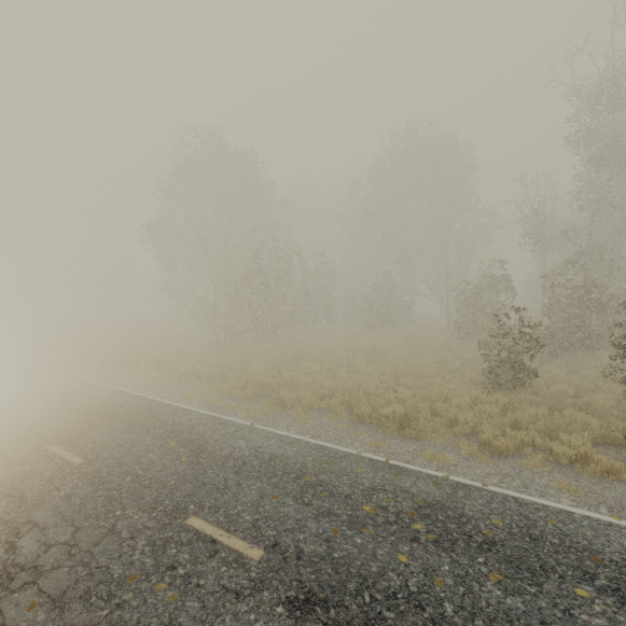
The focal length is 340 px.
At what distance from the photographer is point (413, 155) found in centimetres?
2961

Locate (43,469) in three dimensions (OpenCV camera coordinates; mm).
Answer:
(-5658, 3274, 7028)

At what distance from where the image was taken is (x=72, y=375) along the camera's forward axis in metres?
14.8

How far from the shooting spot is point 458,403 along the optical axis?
11174mm

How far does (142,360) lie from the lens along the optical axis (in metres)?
16.8

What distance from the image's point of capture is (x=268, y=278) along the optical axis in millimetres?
23022

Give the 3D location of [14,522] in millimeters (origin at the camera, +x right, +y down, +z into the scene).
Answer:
(-4901, 3426, 5471)

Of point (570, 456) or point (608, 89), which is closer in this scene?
point (570, 456)

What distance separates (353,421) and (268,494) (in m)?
4.34

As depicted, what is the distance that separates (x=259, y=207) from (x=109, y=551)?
2620 centimetres

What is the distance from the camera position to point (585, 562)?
4.76 metres

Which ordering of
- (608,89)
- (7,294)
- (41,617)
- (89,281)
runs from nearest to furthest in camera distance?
(41,617)
(608,89)
(7,294)
(89,281)

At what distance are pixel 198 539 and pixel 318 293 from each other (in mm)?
22905

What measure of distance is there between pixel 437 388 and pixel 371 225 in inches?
850

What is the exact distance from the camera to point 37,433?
28.6 ft

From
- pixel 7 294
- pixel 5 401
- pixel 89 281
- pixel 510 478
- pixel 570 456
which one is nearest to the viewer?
pixel 510 478

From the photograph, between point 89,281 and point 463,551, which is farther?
point 89,281

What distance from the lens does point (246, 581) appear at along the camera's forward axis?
4377mm

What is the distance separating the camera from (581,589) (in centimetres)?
430

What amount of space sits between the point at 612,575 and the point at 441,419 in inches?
204

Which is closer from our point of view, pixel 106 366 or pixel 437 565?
pixel 437 565
